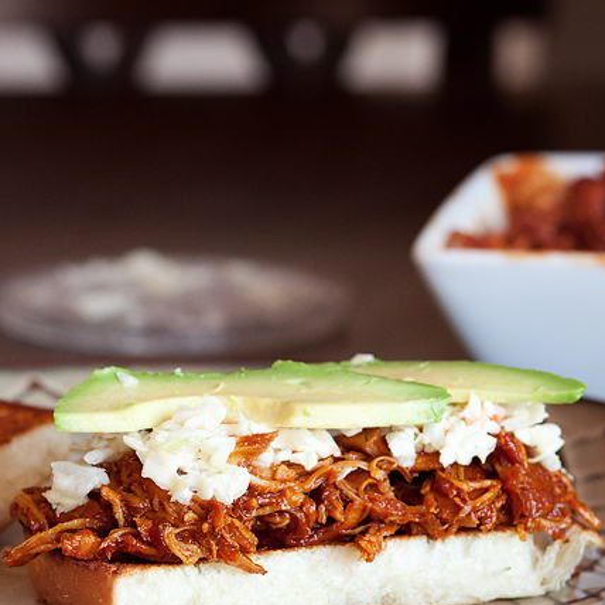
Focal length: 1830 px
Q: The bread crust at column 303, row 585 to the shredded chicken at column 306, row 505, how far?
A: 20 mm
Q: The shredded chicken at column 306, row 505, length end to end?
A: 137 mm
Q: Using depth, how far is the avocado slice at column 250, row 397 from the sandwich at column 300, row 496?
A: 28 mm
Q: Need the avocado slice at column 250, row 397's length.
A: 98 mm
Q: Give me the range from the camera to the bread crust at column 303, row 585.
A: 453 mm
